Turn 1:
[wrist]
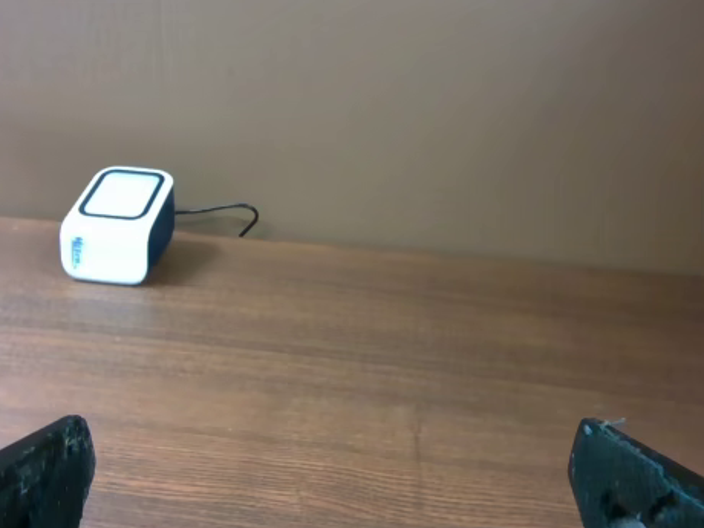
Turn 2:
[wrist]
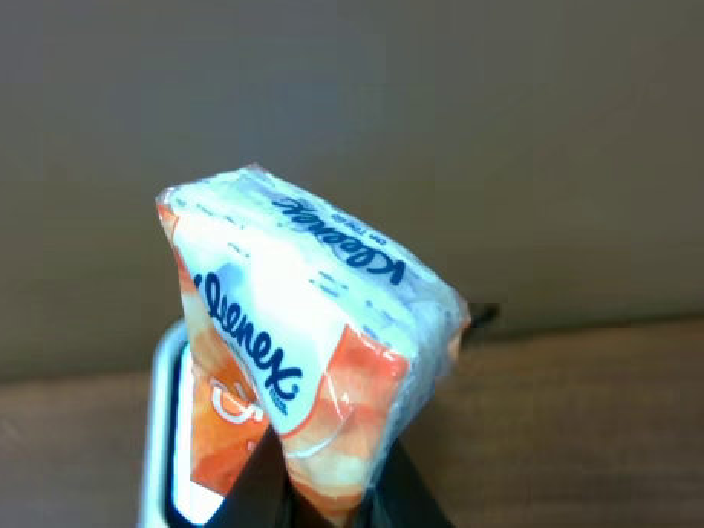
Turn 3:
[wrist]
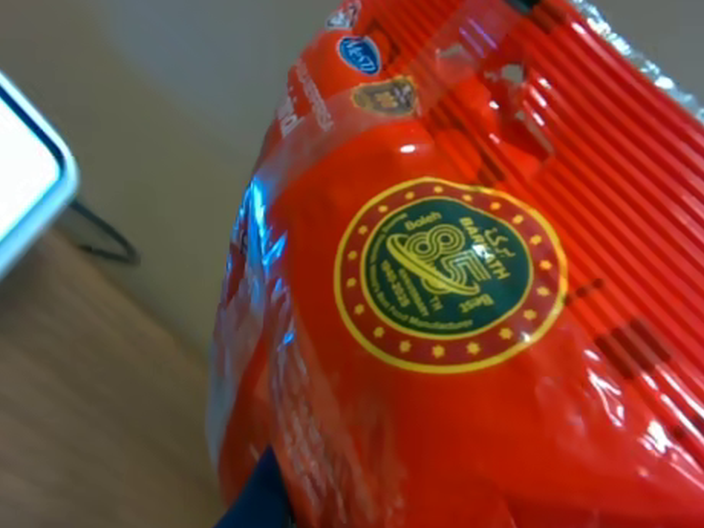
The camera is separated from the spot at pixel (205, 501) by 16.6 inches.
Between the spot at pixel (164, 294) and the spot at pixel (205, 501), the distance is 7.2 inches.
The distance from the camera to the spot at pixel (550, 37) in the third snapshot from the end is 21.6 inches.
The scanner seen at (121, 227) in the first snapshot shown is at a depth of 18.8 inches.
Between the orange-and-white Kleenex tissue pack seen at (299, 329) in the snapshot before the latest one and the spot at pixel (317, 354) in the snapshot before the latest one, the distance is 0.2 inches.
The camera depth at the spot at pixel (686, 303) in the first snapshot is 23.4 inches.
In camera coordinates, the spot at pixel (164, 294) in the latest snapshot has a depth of 17.0 inches.
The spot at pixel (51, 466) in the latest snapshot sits 11.9 inches from the camera.
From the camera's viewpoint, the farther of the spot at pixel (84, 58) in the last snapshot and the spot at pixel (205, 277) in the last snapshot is the spot at pixel (205, 277) in the last snapshot.
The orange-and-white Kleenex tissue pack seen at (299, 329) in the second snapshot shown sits 2.7 inches from the camera.
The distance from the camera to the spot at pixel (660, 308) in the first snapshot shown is 22.6 inches.
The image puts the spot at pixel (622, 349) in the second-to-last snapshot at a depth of 12.5 inches.
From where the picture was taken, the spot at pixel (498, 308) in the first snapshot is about 21.0 inches away.
